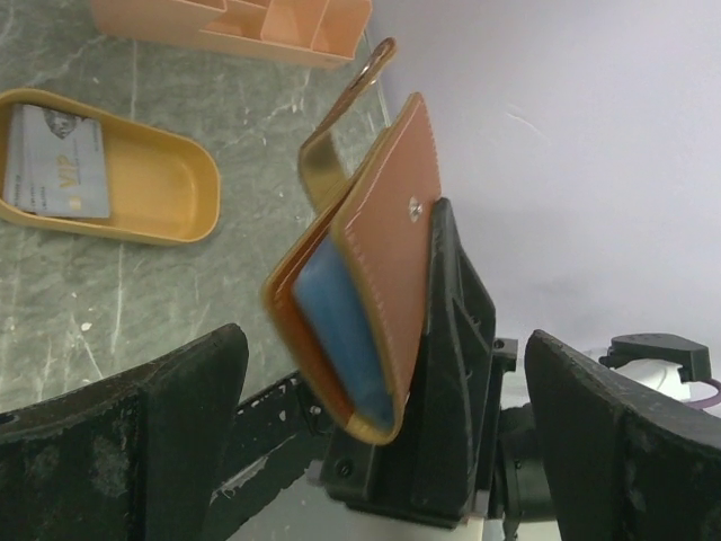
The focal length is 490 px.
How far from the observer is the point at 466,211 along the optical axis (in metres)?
0.82

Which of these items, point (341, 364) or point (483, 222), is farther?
point (483, 222)

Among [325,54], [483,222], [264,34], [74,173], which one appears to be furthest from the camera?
[483,222]

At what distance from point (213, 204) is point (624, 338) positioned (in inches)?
17.13

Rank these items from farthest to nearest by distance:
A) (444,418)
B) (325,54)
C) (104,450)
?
(325,54)
(444,418)
(104,450)

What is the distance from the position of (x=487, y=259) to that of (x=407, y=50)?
1.233 ft

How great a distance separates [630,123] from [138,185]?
602mm

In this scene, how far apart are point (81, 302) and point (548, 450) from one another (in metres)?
0.44

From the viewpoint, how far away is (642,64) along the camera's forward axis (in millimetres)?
595

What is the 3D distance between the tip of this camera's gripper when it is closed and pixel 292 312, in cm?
3.1

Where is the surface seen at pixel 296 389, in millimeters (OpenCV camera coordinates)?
(-76, 145, 602)

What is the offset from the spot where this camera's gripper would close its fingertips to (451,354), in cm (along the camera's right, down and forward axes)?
(2.9, 1.5, 4.4)

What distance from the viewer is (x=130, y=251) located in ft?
1.57

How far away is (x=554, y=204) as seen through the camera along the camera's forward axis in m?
0.72

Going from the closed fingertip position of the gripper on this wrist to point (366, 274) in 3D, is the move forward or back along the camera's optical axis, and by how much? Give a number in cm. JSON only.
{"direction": "back", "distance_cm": 2.2}

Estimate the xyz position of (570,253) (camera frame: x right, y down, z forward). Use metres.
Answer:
(0.323, -0.027, 0.721)

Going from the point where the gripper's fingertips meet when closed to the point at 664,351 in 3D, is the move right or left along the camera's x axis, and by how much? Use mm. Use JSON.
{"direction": "right", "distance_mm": 275}

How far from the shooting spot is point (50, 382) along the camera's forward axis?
16.54 inches

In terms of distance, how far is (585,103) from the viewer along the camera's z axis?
0.65 metres

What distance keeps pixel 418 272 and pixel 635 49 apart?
605mm

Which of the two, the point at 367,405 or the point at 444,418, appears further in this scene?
the point at 444,418

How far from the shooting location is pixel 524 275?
2.560 ft

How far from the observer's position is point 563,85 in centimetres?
66.4

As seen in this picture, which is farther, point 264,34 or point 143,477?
point 264,34

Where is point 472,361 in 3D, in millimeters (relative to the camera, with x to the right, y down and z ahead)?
(51, 41, 218)

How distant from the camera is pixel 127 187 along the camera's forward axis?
0.47 m

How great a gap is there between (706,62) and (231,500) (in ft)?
2.44
